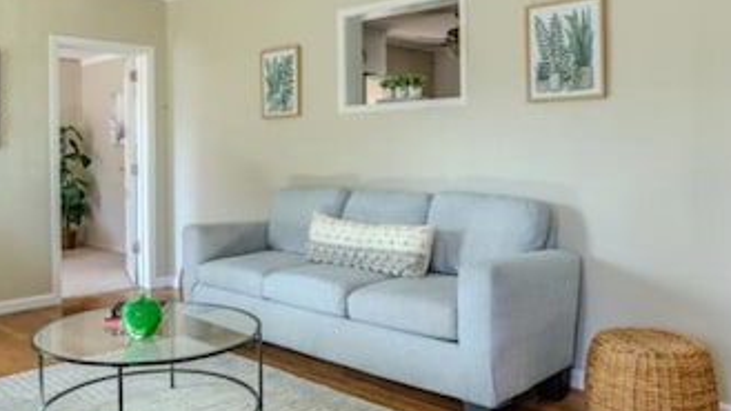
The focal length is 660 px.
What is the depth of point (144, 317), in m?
2.641
